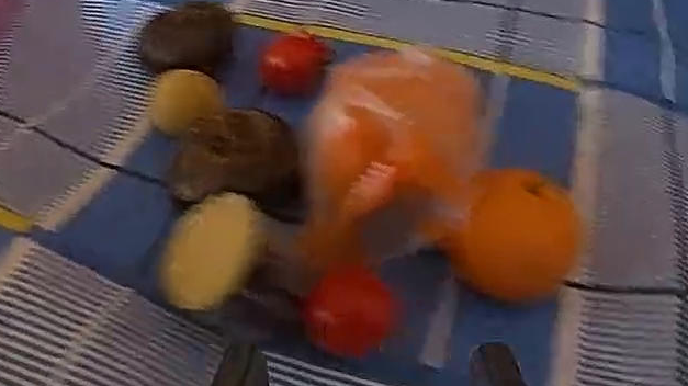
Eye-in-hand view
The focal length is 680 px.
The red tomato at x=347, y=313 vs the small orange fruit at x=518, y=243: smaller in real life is the red tomato.
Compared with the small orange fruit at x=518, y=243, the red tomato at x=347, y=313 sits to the left in the photo.
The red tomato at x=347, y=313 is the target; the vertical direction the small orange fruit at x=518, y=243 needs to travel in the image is down.
